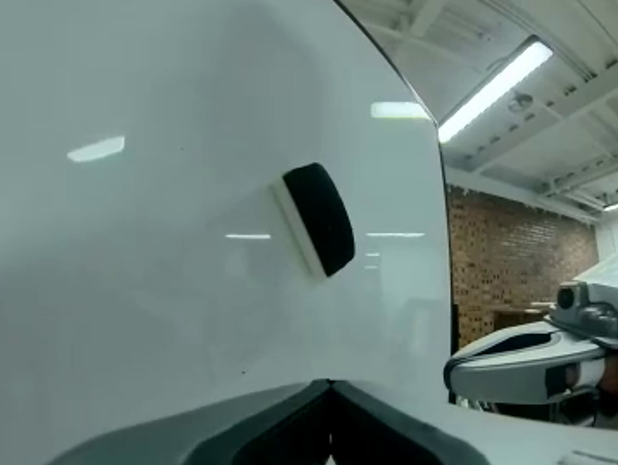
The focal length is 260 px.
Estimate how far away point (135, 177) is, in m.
0.162
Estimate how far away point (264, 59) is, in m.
0.263
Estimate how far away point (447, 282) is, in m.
0.671
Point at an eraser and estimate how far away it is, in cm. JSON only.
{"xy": [318, 220], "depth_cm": 27.4}
